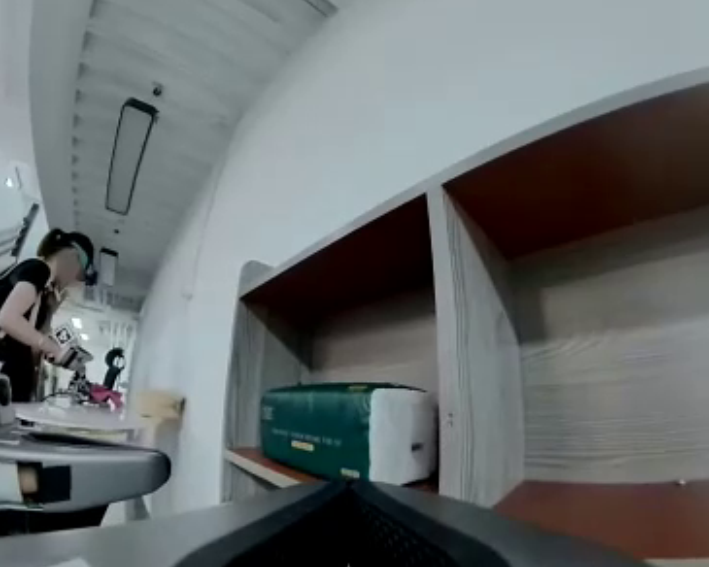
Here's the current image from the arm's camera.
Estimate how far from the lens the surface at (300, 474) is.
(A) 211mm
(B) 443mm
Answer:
A
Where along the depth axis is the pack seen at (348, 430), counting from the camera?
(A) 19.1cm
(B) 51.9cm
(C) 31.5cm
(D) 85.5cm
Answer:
A
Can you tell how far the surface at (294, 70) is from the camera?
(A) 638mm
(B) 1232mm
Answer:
B
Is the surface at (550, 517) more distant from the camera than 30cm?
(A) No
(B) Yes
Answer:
A
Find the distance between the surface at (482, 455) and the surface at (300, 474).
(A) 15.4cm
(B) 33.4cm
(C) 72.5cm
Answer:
A
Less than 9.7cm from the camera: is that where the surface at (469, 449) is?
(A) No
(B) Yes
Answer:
A
